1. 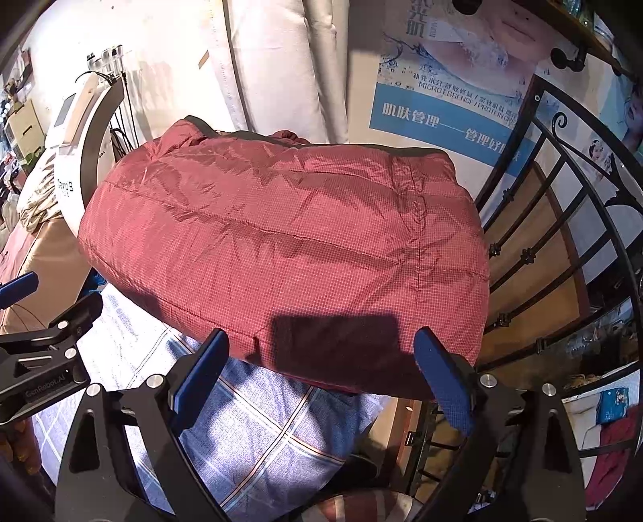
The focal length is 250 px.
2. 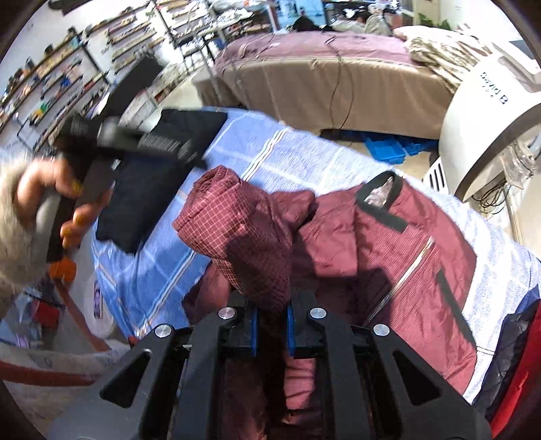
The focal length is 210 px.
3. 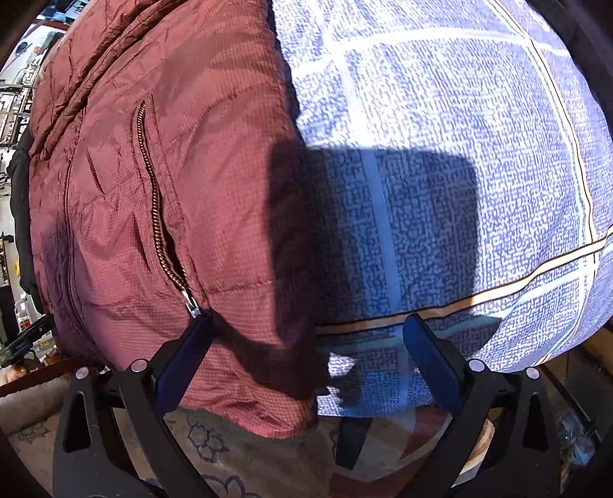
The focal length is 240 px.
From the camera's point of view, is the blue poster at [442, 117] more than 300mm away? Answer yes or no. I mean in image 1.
yes
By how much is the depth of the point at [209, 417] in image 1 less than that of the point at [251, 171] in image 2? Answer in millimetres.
148
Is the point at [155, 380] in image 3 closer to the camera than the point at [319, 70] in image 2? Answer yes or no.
yes
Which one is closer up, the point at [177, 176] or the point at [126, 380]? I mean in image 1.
point at [177, 176]
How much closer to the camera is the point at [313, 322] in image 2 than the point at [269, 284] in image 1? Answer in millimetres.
72
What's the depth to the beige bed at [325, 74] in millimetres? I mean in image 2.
769
